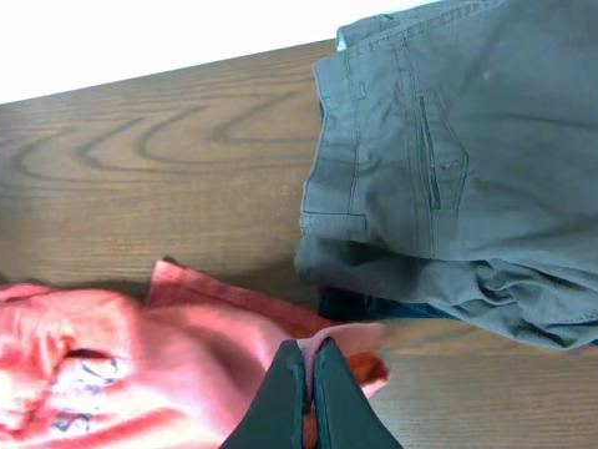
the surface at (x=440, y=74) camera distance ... 33.1 cm
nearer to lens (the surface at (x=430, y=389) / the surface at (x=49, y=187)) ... the surface at (x=430, y=389)
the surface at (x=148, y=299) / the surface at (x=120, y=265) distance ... 6.1 cm
